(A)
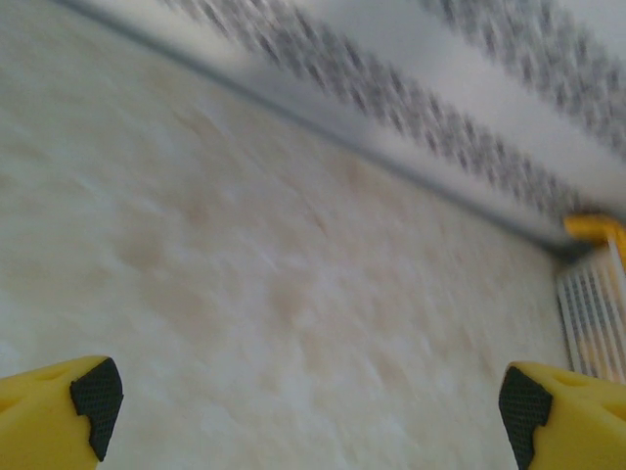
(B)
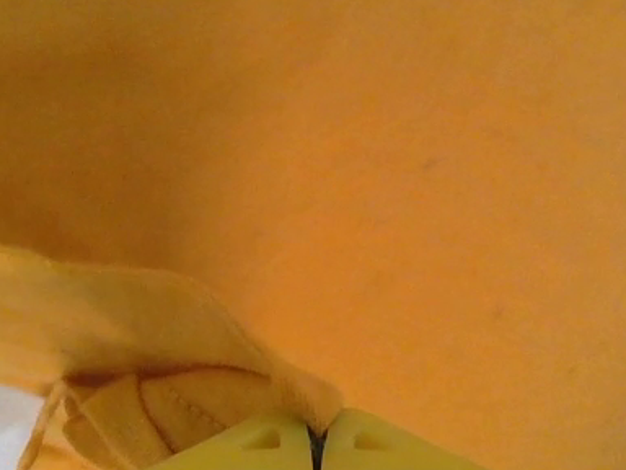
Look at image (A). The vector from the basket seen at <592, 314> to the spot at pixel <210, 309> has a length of 0.541 meters.
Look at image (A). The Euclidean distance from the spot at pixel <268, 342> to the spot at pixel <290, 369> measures 0.030 meters.
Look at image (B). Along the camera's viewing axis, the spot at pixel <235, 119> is 0.244 meters out.
